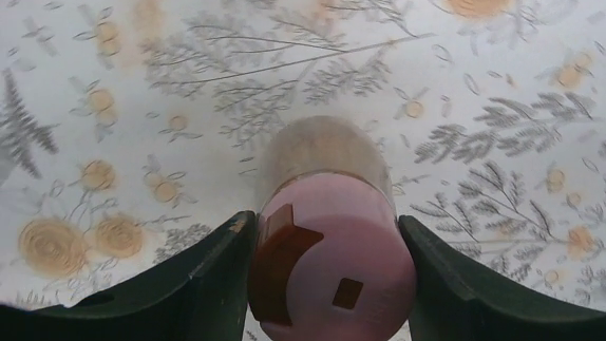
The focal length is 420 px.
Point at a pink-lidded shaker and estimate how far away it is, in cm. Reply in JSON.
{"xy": [332, 277], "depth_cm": 11.3}
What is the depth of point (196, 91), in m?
0.225
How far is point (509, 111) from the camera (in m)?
0.236
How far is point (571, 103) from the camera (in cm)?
23.6
